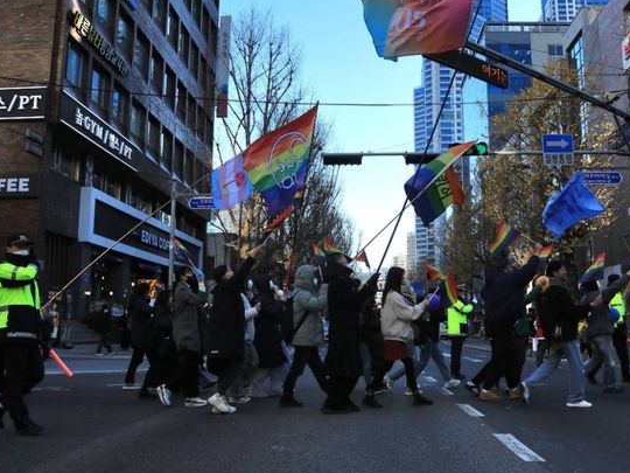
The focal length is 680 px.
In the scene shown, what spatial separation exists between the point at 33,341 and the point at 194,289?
3.33 metres

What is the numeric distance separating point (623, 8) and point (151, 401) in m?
31.5

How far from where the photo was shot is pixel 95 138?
2530cm

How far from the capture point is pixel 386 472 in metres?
4.88

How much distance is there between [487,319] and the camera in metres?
8.80

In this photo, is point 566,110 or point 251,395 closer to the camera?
point 251,395

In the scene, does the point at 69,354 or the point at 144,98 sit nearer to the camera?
the point at 69,354

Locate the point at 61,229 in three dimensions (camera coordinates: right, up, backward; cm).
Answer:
(-865, 24, -2354)

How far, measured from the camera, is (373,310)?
9670 mm

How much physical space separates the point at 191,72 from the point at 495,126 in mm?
20191

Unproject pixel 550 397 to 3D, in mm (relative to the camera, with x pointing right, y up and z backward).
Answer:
(3198, -2190, -9191)

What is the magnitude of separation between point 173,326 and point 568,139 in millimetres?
11752

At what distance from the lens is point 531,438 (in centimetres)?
611

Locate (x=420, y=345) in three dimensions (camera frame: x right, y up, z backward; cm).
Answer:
(160, -164, -1027)

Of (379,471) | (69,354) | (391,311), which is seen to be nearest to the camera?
(379,471)

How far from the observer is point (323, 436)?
6.33 m

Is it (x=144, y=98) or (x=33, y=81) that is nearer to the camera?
(x=33, y=81)

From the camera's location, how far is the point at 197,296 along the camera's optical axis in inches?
341

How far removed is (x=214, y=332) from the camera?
26.1 ft

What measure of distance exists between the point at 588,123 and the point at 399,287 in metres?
25.4

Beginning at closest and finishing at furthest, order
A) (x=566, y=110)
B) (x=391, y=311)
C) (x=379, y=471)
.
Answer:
(x=379, y=471) < (x=391, y=311) < (x=566, y=110)

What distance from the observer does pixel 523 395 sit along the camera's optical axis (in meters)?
8.61

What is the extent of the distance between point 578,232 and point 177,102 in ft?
76.3
